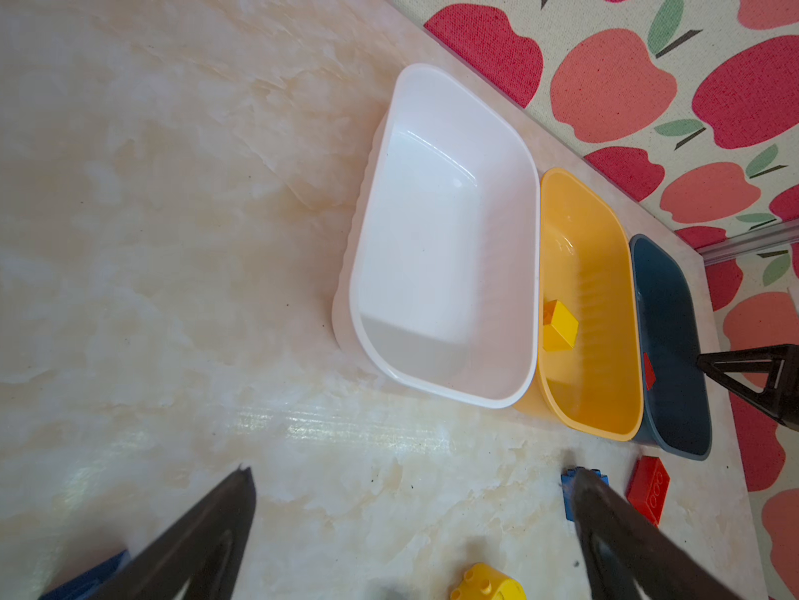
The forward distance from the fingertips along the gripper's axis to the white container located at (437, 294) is 21.3cm.
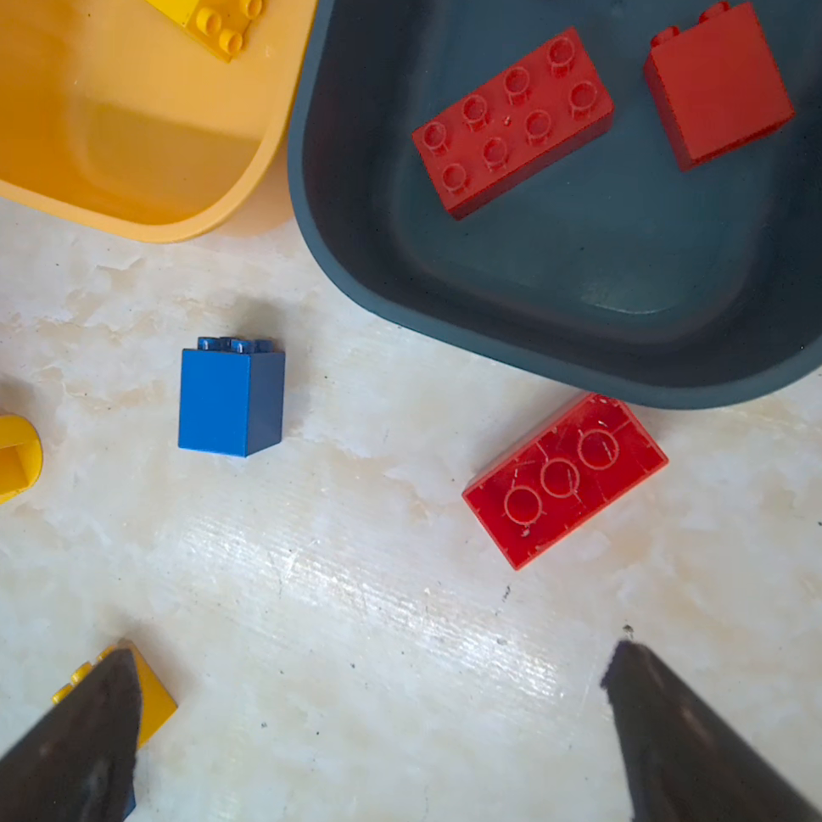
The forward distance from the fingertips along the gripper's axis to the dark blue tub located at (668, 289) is 12.9cm.
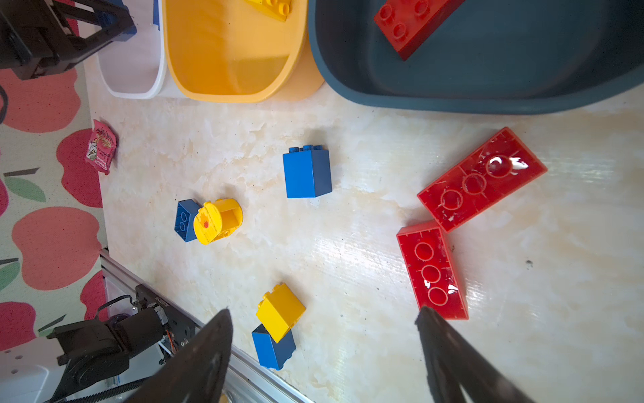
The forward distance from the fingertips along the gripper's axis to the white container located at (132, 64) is 29.7cm.
